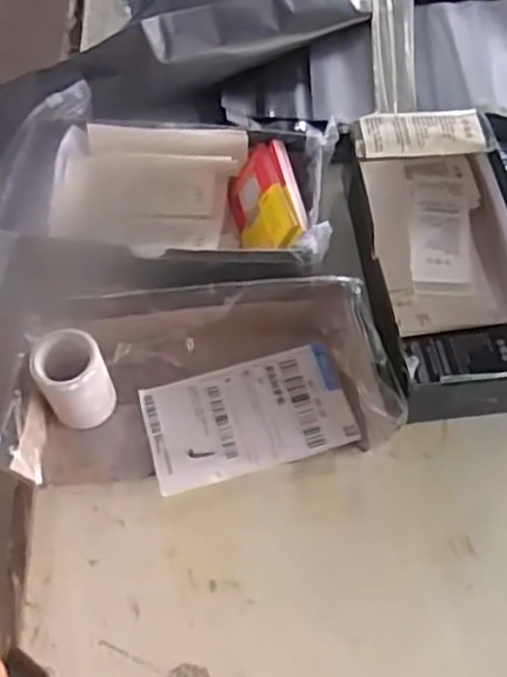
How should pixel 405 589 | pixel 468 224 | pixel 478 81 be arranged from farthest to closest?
pixel 478 81, pixel 468 224, pixel 405 589

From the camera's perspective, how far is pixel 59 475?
481 mm

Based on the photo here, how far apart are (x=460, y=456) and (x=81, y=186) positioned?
0.336 metres

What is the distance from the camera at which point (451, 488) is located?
1.549ft

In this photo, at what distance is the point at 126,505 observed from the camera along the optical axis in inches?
18.60

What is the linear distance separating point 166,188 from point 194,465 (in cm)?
21.3

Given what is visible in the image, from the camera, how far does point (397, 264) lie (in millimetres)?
537

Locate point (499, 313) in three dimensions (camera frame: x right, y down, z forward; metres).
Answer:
(0.174, -0.017, 0.520)

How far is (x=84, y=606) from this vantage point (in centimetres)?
44.8

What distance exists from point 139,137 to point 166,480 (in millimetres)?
251

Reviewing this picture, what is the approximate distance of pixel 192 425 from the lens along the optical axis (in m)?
0.492

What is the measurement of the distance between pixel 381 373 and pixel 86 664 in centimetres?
23.6

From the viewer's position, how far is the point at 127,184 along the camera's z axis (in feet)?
1.852

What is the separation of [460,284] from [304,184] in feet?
0.438

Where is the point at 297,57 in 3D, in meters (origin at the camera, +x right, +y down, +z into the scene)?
(0.038, -0.243, 0.636)

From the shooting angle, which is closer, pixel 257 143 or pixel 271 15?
pixel 257 143

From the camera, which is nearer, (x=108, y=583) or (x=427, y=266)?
(x=108, y=583)

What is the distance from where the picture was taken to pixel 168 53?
59.0cm

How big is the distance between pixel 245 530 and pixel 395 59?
0.425 metres

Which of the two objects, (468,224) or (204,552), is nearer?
(204,552)

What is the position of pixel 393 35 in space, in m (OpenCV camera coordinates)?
(0.125, -0.270, 0.652)

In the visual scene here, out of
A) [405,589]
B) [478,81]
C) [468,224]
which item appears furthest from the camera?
[478,81]

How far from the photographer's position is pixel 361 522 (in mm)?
463
